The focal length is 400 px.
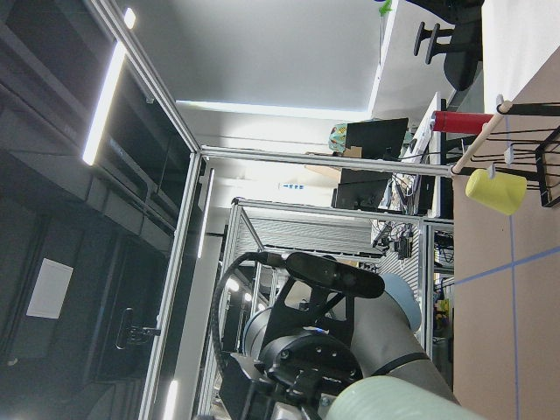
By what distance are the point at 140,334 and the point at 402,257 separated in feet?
4.585

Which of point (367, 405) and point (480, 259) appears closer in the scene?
point (367, 405)

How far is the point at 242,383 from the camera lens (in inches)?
8.69

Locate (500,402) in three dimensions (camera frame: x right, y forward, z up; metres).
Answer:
(0.498, 0.907, -0.439)

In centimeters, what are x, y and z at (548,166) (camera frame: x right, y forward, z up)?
(53.2, 79.9, 8.3)

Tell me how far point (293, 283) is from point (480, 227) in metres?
0.941

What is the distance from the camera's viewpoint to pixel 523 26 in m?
1.087

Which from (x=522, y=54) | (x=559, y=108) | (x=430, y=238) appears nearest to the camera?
(x=559, y=108)

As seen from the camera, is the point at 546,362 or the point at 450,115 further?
the point at 450,115

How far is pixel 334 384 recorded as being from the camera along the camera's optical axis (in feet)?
0.902

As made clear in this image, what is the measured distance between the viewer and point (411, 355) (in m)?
0.374

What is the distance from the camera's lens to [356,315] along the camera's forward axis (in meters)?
0.409

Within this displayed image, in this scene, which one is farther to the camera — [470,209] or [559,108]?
[470,209]

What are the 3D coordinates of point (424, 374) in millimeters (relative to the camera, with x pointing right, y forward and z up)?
(129, 359, -147)

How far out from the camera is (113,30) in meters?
1.000

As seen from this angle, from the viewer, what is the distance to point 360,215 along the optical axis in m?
2.051

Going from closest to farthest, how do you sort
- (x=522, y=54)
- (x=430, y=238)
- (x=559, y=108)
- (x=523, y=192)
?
(x=559, y=108) < (x=523, y=192) < (x=522, y=54) < (x=430, y=238)

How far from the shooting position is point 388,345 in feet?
1.252

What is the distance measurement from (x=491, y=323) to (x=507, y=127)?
491 millimetres

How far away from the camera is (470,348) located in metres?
1.119

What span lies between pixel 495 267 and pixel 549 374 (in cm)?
31.3

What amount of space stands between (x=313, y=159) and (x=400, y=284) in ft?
3.027

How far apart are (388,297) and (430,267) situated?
1.539 metres
